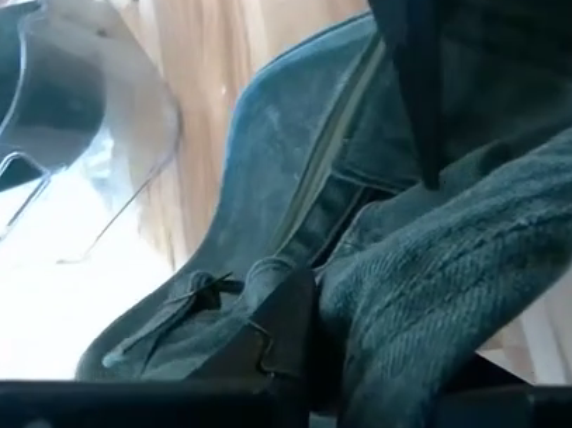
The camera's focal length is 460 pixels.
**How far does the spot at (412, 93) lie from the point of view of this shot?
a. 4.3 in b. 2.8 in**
a

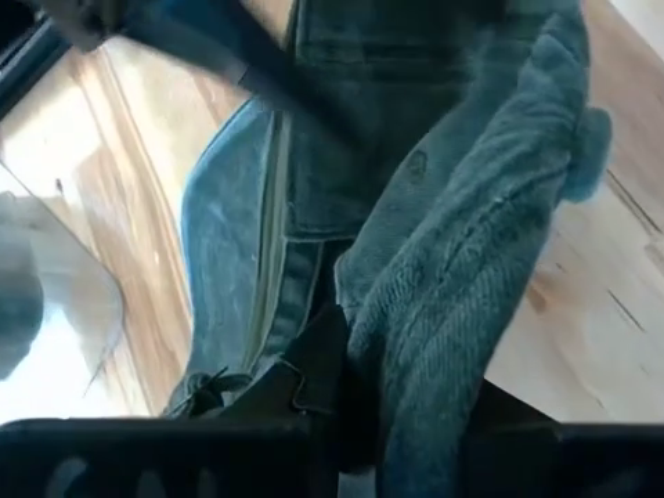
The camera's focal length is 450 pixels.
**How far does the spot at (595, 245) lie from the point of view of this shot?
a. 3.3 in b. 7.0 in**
b

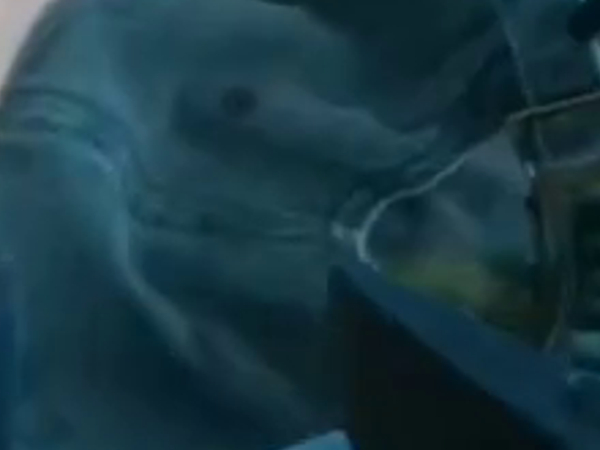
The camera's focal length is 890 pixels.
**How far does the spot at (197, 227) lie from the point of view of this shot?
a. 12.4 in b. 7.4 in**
b

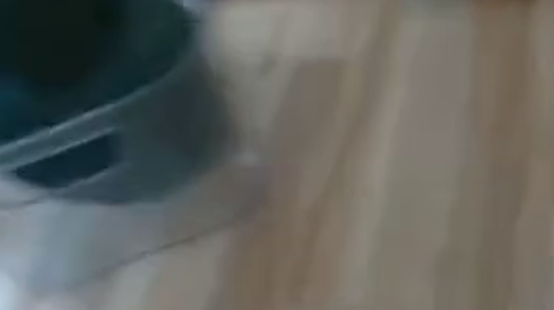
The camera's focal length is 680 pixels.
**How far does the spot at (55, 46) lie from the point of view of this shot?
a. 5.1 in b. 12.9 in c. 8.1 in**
b

